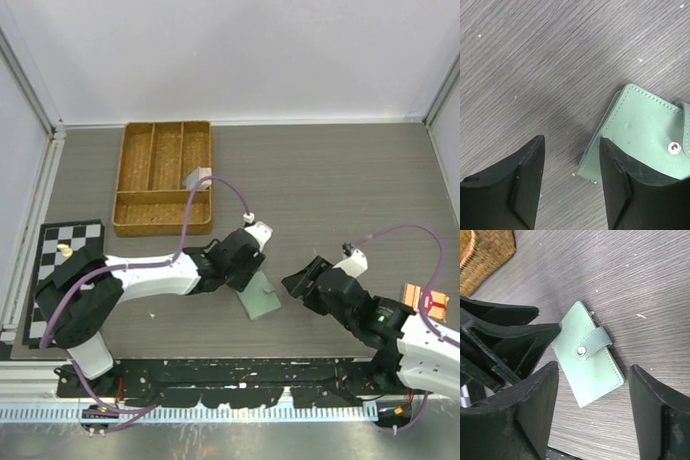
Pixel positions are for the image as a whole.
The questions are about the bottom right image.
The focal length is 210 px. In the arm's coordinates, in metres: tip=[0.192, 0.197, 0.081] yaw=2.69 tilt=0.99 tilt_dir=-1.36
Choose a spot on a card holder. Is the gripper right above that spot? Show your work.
Card holder: at (589, 354)
Going straight down, the gripper lands at: (644, 354)
Gap right in the picture ~ -0.046 m
Gap up in the picture ~ -0.002 m
Picture right, in the arm's axes = (cos(yaw), sin(yaw)) = (cos(2.69), sin(2.69)) = (-0.900, 0.436)
Picture up, in the arm's axes = (-sin(yaw), cos(yaw)) = (-0.436, -0.900)
Move = gap right * picture right + gap up * picture up = -0.046 * (-0.900, 0.436) + (-0.002) * (-0.436, -0.900) = (0.042, -0.018) m
Target = tip + move = (0.192, 0.197) + (0.042, -0.018) = (0.234, 0.179) m
Length of the move = sqrt(0.042**2 + (-0.018)**2) = 0.046 m
Lined up (within 0.02 m)? 0.046 >= 0.02, so no
